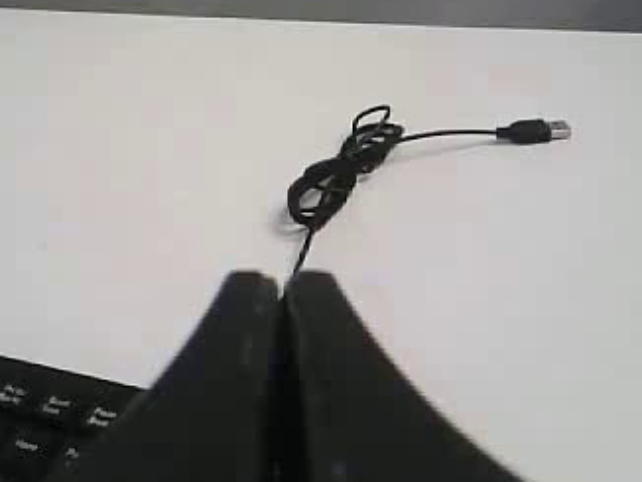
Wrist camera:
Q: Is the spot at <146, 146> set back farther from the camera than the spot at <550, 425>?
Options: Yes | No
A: Yes
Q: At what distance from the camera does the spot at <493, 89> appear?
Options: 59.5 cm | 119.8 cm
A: 59.5 cm
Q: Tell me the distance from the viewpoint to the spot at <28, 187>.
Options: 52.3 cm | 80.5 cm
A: 52.3 cm
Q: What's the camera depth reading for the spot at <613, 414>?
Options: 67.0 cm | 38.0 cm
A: 38.0 cm
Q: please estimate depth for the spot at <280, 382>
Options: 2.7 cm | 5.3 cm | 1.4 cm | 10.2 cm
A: 10.2 cm
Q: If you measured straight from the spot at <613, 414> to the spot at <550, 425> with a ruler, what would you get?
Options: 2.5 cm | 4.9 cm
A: 2.5 cm
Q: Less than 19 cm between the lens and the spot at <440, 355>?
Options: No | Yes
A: No
